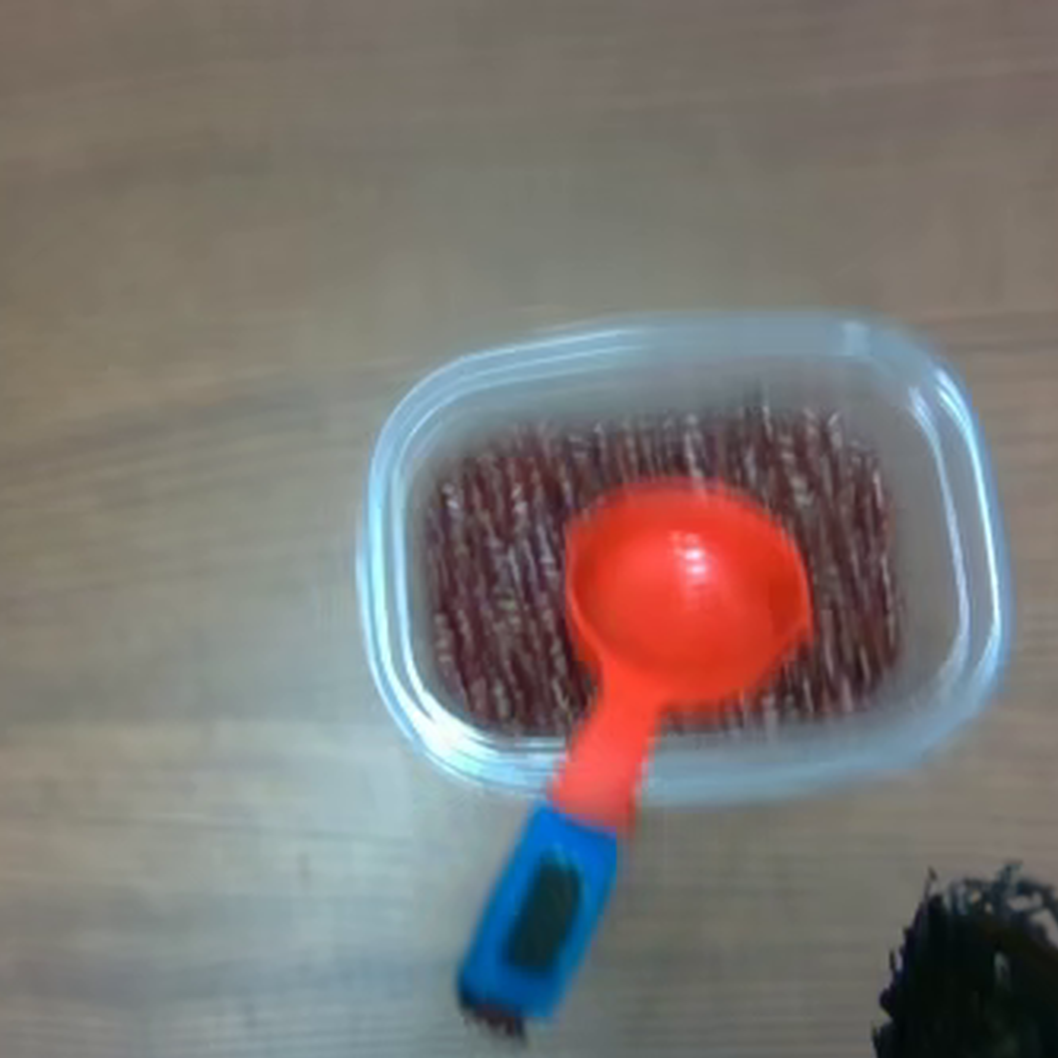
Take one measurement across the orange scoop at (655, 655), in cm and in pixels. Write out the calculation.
Real span ≈ 5.5 cm
Endpoints: (579, 651), (782, 664)
Span in the image = √((782 - 579)² + (664 - 651)²) = 203 px
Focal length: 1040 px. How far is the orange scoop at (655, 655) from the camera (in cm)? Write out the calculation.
Depth = focal length · real span / span in the image = 1040 · 5.5 / 203 = 28.2 cm
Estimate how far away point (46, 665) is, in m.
0.36
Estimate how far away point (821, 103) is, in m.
0.35
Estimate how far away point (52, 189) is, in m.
0.39
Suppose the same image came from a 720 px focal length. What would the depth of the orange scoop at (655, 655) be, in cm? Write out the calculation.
Depth = focal length · real span / span in the image = 720 · 5.5 / 203 = 19.5 cm
